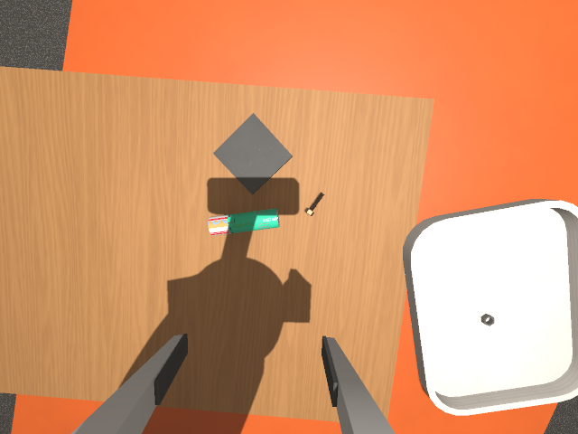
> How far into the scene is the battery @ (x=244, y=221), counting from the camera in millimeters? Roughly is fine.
253
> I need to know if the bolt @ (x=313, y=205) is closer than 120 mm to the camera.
Nope.
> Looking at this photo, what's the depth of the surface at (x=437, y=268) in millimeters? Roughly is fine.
271
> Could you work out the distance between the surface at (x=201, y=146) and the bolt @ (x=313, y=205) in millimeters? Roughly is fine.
121
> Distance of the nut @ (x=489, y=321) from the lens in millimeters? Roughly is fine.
275
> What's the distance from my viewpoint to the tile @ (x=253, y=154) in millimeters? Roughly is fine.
253
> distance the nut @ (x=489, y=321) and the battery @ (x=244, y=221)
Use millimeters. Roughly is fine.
263
